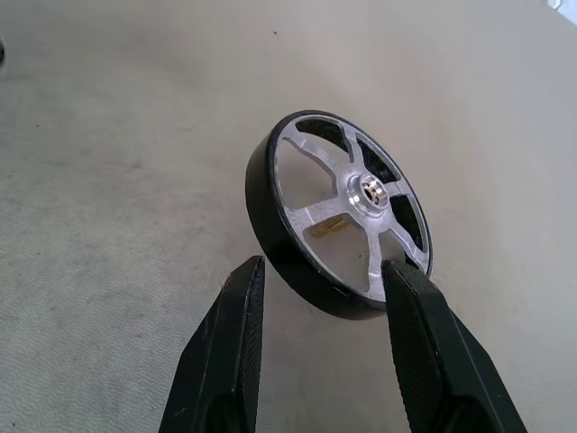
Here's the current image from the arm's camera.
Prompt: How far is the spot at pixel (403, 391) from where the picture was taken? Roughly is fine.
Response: 8 cm

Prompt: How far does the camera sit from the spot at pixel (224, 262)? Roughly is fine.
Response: 13 cm

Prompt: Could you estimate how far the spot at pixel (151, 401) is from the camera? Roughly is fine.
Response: 10 cm

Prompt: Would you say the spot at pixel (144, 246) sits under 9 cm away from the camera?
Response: No

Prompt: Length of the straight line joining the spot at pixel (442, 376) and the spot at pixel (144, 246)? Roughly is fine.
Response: 10 cm

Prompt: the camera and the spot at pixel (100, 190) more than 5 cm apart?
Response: Yes

